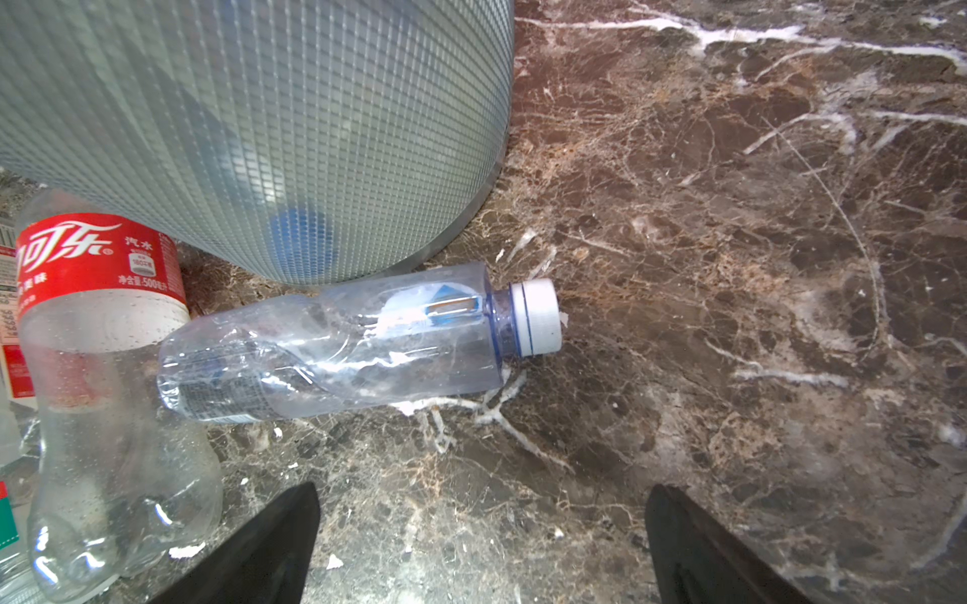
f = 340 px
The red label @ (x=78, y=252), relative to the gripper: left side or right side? left
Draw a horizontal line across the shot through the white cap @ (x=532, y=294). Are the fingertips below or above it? below
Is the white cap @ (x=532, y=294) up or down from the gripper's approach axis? up
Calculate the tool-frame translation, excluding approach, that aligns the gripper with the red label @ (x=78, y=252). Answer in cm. left by 19.6 and up by 3.7
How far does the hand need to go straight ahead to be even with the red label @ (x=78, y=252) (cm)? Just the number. 10.3
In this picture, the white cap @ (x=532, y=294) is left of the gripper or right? right
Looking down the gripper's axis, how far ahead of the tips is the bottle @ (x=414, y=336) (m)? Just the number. 0.057
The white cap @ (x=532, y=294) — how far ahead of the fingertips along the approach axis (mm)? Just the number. 68
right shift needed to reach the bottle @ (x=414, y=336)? no
